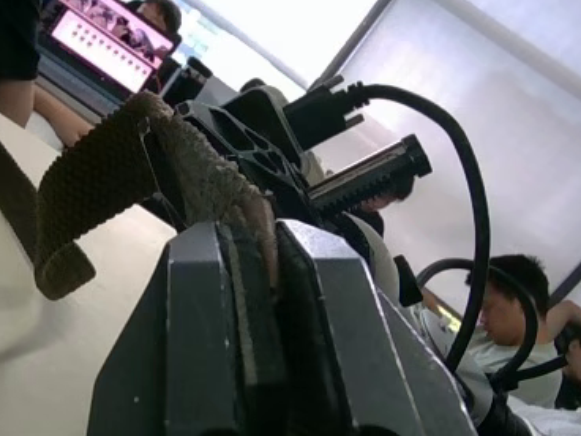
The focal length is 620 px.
Compute the depth of the spot at x=254, y=221 in camera coordinates.
Answer: Roughly 90 millimetres.
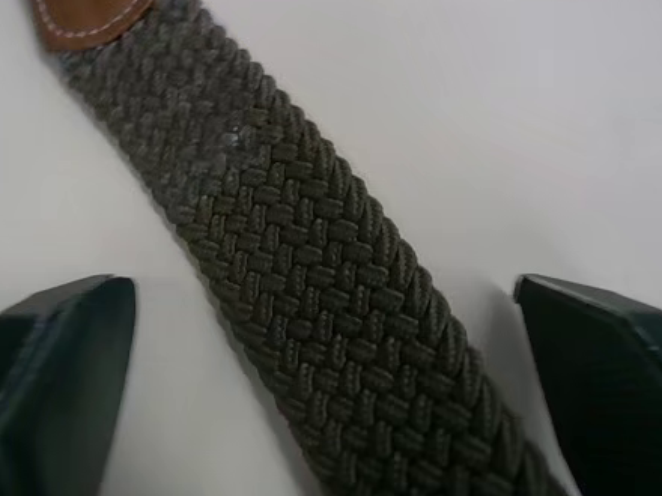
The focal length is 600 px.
Compute the depth of the spot at x=218, y=78 in camera coordinates.
Answer: Roughly 109 millimetres.
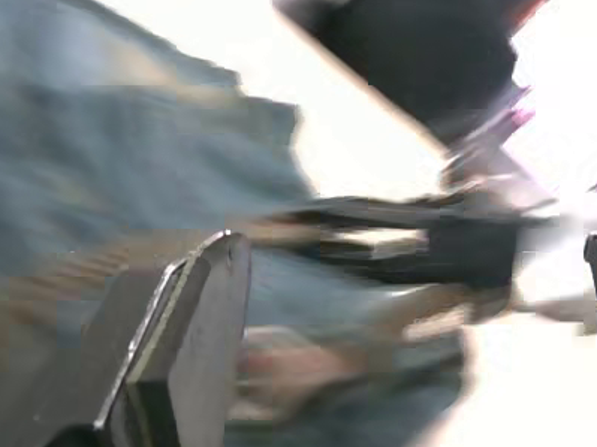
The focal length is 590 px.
Compute the depth of the spot at x=95, y=103 in camera coordinates.
Answer: Roughly 336 millimetres.
